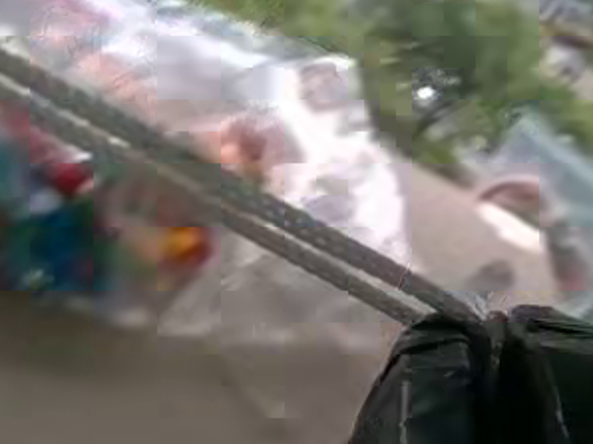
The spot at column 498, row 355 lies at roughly 8.9 cm from the camera.
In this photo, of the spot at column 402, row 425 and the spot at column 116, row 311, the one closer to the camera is the spot at column 402, row 425.
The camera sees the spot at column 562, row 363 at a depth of 7.1 cm.
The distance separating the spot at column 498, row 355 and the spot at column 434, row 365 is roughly 1.5 cm.
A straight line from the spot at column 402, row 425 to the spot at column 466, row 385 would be 0.9 cm long.
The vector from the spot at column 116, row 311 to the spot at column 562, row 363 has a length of 31.0 cm.
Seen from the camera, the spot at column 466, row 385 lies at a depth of 7.3 cm.
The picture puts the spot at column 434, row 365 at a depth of 7.7 cm.
